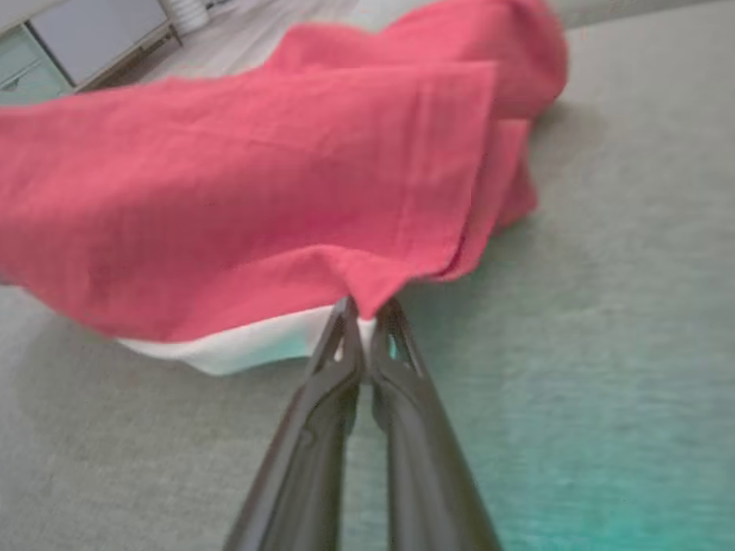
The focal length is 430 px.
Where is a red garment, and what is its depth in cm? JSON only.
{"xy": [201, 204], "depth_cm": 11.7}
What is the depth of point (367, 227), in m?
0.12
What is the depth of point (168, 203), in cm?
11.7
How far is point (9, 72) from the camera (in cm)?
174.8
